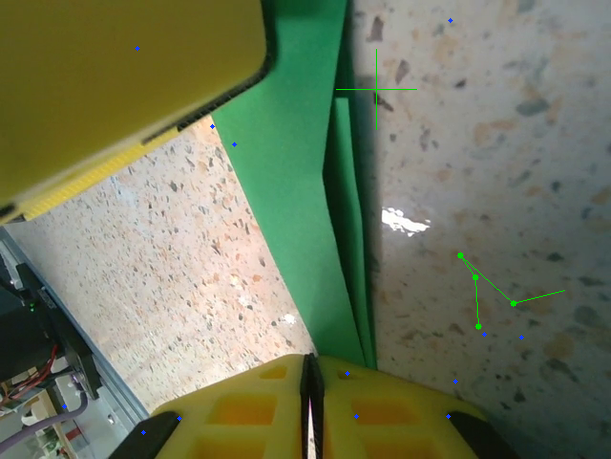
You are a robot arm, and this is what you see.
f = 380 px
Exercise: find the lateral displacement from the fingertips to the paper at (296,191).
Left 3 mm.
